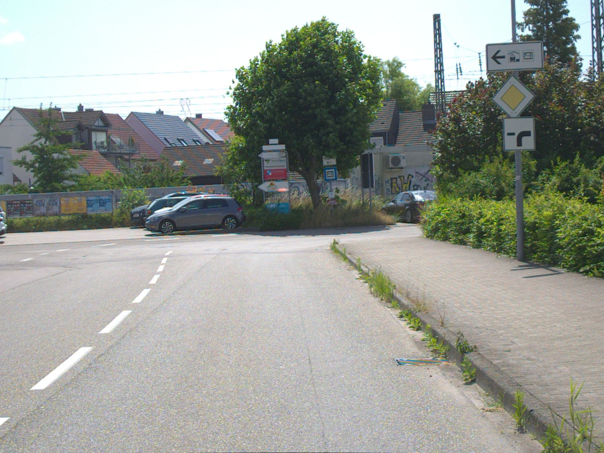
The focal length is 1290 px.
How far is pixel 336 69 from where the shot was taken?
55336mm

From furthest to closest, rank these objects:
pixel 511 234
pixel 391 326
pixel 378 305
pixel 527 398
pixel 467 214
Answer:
1. pixel 467 214
2. pixel 511 234
3. pixel 378 305
4. pixel 391 326
5. pixel 527 398

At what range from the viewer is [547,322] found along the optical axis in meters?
13.2

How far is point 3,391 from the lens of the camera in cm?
1069

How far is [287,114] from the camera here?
55.2 meters

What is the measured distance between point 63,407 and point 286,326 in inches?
232

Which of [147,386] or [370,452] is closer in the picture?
[370,452]

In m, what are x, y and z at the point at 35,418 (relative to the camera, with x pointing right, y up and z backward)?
(-1.88, -1.34, -9.10)

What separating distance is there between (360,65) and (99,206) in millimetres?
15720

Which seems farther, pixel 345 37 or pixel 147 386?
pixel 345 37

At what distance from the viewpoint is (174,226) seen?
53.9 meters

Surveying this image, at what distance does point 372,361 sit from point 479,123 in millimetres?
26147

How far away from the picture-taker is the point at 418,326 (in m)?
14.8

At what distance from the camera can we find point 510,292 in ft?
55.7

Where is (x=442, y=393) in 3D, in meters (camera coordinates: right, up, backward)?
(1.08, -1.28, -9.94)

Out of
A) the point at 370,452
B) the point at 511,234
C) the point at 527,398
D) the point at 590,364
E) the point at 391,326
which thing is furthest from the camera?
the point at 511,234

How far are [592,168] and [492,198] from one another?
349 centimetres

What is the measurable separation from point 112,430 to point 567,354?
4.09 m

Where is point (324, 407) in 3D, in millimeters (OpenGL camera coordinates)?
(168, -1334, -9583)

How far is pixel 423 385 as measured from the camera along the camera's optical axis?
10.4 meters

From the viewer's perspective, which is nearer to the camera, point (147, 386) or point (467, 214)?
point (147, 386)

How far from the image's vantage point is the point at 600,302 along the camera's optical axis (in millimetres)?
14826

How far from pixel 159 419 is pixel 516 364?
3078 millimetres
